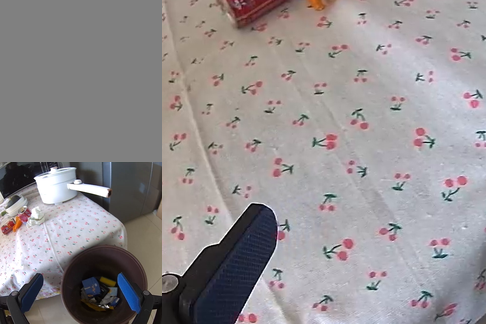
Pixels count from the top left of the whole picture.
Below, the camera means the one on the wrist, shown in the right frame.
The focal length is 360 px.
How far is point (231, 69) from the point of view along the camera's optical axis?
0.293 metres

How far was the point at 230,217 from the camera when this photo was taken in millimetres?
228

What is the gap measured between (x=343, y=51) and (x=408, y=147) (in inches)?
4.14

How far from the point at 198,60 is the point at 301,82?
4.60 inches

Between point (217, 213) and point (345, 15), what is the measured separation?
0.195 metres

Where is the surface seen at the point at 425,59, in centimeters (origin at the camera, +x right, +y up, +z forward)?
(7.3, 7.5, 24.3)

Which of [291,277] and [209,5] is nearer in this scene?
[291,277]

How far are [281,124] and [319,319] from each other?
0.136 meters

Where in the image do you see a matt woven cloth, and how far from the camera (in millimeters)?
[413, 86], 241 millimeters

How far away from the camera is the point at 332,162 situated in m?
0.230

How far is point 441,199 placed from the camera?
0.198 m

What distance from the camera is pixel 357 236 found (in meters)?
0.202

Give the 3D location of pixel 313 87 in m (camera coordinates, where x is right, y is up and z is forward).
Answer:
(-0.009, 0.055, 0.263)

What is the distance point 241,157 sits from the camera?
0.248 m

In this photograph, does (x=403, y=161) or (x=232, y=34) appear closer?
(x=403, y=161)

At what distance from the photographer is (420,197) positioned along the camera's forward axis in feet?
0.665

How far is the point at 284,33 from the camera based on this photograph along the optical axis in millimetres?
301

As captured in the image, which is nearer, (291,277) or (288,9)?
(291,277)
